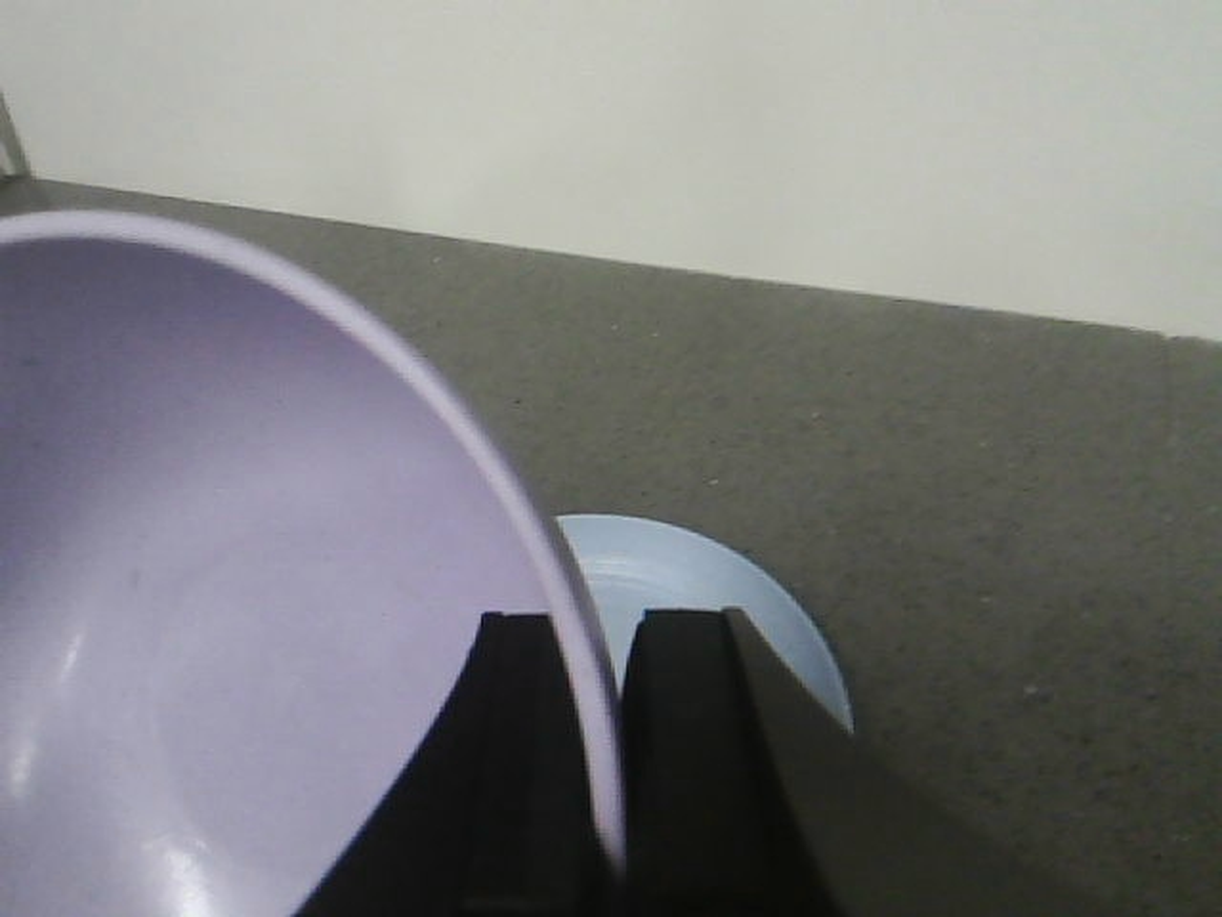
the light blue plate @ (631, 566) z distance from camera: 0.45m.
